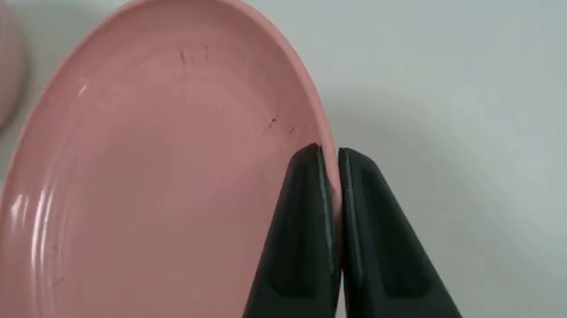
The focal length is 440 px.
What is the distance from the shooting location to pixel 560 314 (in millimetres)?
218

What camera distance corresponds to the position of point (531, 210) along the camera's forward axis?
0.244m

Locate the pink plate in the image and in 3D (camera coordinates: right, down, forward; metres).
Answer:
[152,202], at (-0.051, 0.017, 0.171)

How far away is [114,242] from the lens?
0.178 meters

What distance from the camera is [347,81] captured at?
0.295m

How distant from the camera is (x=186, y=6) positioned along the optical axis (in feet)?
0.523

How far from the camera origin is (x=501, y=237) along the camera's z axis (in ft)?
0.781

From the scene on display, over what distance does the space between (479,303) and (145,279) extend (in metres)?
0.167

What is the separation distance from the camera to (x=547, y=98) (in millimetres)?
276

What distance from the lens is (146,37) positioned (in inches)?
6.86

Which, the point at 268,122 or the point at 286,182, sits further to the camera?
the point at 268,122

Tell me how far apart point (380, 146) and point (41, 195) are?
184 millimetres

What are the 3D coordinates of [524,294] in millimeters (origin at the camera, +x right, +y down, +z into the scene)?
(126, 71, 224)

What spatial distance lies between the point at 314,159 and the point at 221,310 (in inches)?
2.65

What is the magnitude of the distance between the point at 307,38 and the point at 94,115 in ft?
0.565

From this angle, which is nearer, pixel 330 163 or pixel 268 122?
pixel 330 163

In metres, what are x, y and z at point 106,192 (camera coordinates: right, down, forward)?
(-0.074, 0.014, 0.184)

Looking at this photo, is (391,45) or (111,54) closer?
(111,54)
